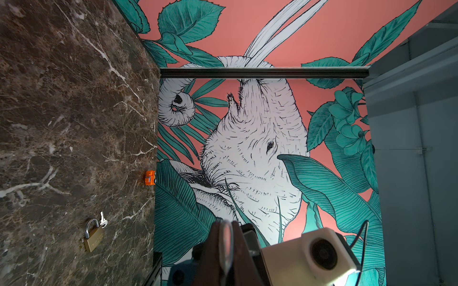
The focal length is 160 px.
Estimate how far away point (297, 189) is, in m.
0.697
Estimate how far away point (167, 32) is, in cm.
53.1
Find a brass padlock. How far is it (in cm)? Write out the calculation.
Location: (93, 238)
Edge pixels: (85, 234), (102, 236)
Size in pixels = sqrt((102 - 85)^2 + (236 - 234)^2) = 17 px
Actual size ≈ 3.3 cm
Distance = focal length * actual size / size in pixels = 160 * 3.3 / 17 = 31.1 cm
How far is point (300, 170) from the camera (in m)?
0.706
